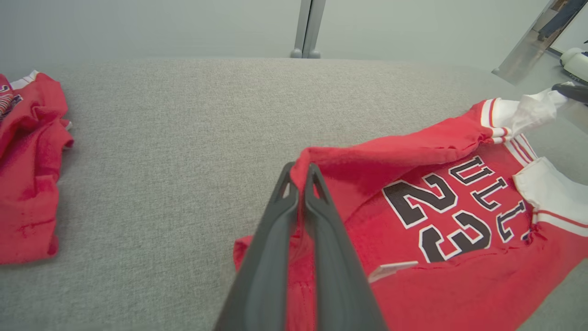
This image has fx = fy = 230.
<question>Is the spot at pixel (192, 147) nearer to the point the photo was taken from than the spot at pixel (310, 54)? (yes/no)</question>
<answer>yes</answer>
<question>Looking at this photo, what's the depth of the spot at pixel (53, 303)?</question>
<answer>4.8 inches</answer>
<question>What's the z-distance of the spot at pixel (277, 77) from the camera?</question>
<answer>13.0 inches</answer>
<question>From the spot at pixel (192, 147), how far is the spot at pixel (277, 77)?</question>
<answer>6.9 inches</answer>
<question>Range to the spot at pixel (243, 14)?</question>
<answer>24.3 inches</answer>
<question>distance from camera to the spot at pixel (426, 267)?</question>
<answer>6.8 inches</answer>
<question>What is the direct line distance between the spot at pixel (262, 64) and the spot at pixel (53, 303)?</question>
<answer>13.9 inches</answer>
